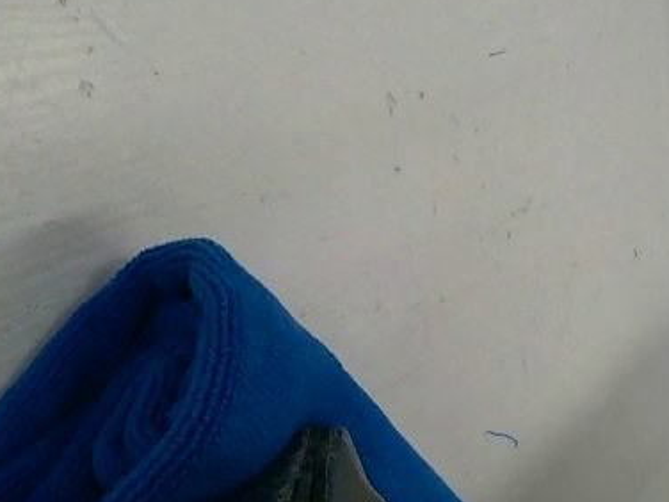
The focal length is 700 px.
Give me the range from the camera to the surface at (84, 259). Reply in plain English. Approximately 154 millimeters.
Give me the range from the camera to the surface at (467, 234). Reply in plain English. Approximately 248 millimeters.
Give me the range from the camera to the surface at (557, 246). Reply in plain English. Approximately 292 millimeters.
